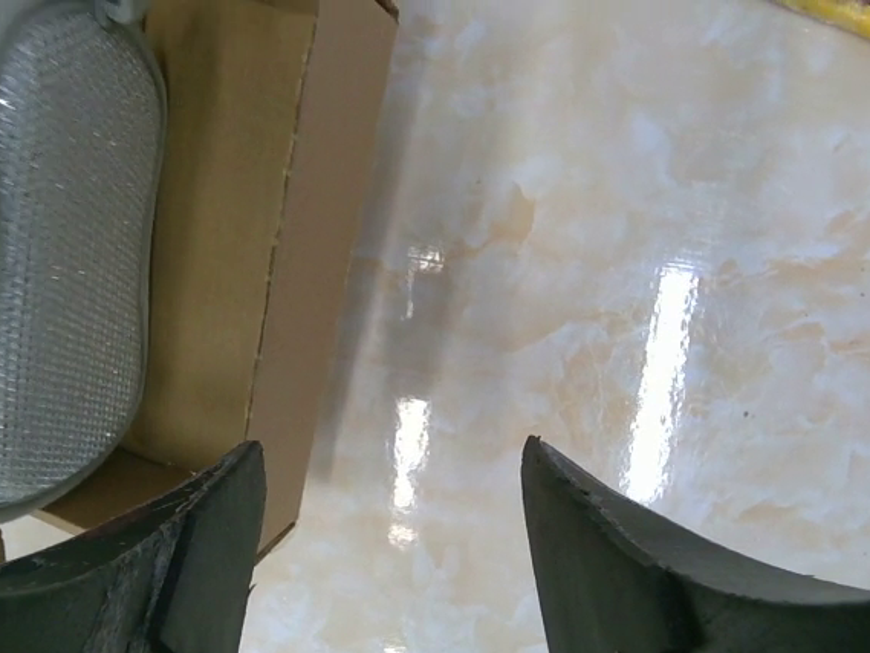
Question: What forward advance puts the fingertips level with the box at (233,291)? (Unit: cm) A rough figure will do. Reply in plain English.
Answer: Something like 6 centimeters.

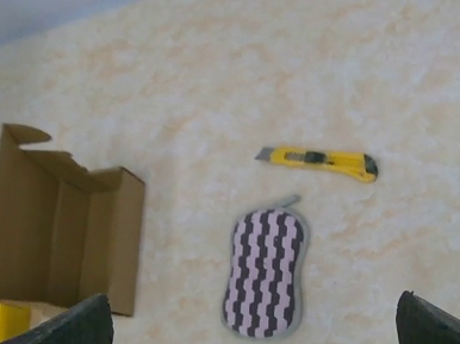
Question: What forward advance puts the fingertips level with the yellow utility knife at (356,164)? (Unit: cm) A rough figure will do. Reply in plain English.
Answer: Something like 32 centimeters.

